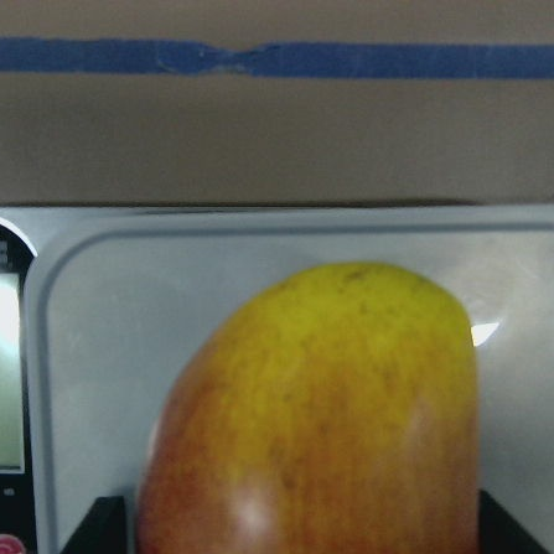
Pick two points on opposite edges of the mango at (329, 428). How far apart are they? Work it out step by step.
Real size ≈ 7.2 cm
Edge pixels: (159, 428), (477, 428)
Apparent size = 477 − 159 = 318 px
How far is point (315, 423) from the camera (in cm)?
11.2
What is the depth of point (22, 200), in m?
0.175
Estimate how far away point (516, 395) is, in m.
0.142
